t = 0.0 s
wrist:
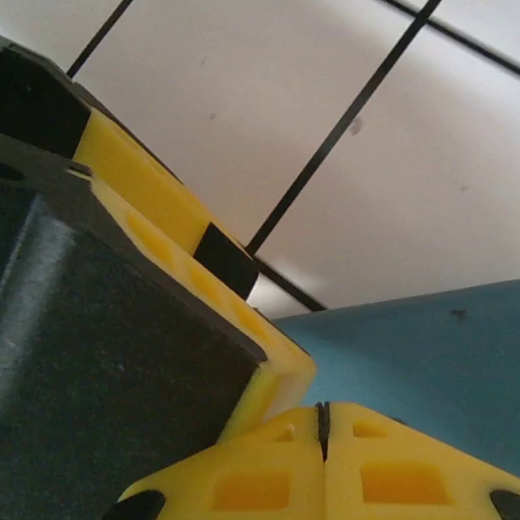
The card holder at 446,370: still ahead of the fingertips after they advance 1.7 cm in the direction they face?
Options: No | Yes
Yes
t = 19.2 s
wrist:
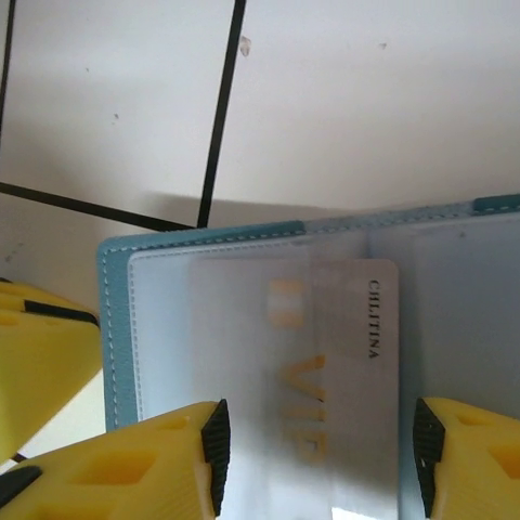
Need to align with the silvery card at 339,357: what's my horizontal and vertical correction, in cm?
0.4 cm to the right and 1.0 cm up
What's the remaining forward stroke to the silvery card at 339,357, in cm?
1.0 cm
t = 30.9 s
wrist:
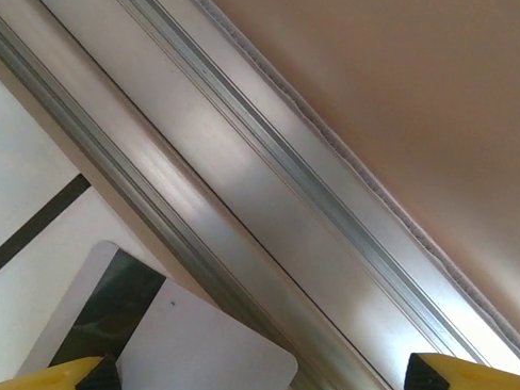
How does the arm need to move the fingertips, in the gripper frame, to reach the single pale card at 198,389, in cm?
1.4 cm to the left, 0.3 cm down and 0.0 cm back
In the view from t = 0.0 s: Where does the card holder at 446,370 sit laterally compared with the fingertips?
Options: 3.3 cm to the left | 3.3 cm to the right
3.3 cm to the right
